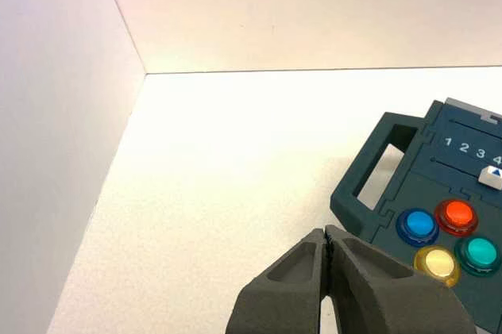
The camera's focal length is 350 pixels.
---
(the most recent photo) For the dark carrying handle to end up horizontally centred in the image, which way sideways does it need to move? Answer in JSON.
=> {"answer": "left"}
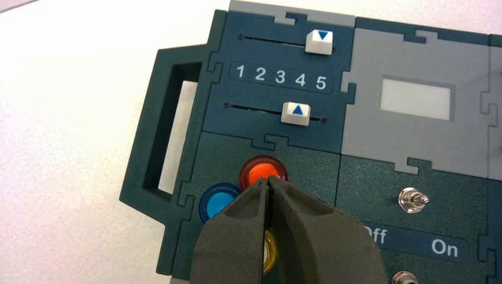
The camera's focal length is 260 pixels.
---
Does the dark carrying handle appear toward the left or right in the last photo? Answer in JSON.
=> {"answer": "left"}
